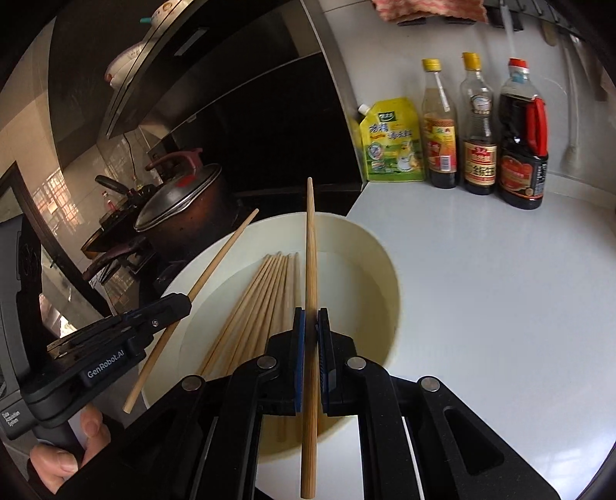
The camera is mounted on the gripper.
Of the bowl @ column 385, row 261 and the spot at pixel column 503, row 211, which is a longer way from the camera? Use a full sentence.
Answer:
Of the pair the bowl @ column 385, row 261 and the spot at pixel column 503, row 211, the one farther out is the spot at pixel column 503, row 211.
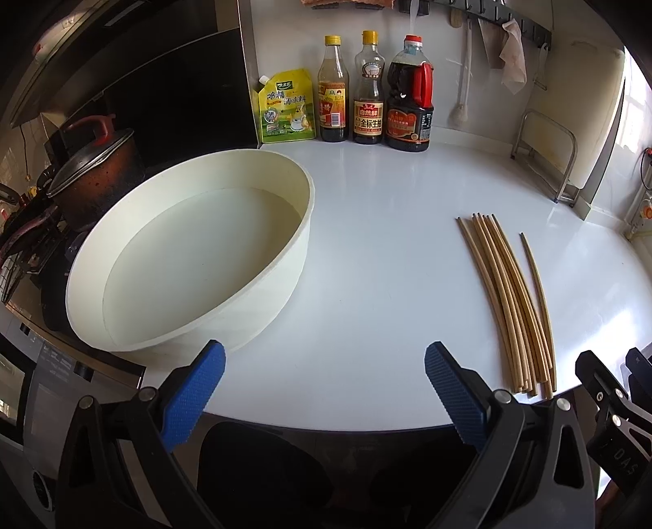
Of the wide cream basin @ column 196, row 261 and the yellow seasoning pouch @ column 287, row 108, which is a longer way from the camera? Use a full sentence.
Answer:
Of the pair the wide cream basin @ column 196, row 261 and the yellow seasoning pouch @ column 287, row 108, the one farther out is the yellow seasoning pouch.
